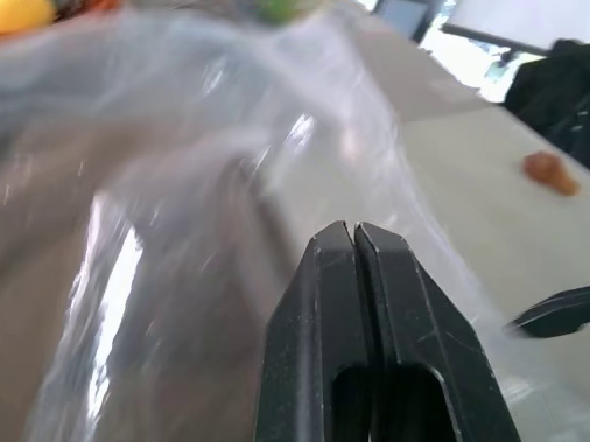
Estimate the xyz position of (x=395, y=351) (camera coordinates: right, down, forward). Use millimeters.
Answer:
(13, 17, 61)

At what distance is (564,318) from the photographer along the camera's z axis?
0.224 m

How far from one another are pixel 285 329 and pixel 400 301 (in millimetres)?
17

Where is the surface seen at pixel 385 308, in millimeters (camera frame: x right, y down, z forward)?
(13, 13, 66)

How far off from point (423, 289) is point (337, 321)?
0.050 feet

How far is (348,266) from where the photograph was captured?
7.5 cm

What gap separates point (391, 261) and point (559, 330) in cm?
20.0

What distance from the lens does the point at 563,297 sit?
22.5 centimetres

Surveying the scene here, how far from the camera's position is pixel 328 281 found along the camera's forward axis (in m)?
0.072

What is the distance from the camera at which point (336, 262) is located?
0.076m

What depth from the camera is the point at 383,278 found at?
7.1 centimetres

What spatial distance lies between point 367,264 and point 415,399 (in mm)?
24

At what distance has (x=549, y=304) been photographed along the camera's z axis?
8.97 inches

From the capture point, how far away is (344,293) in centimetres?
7.0

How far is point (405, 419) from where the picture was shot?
62mm

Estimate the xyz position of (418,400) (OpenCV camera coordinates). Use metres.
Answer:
(0.016, 0.024, 0.060)

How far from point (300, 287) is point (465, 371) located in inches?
1.08
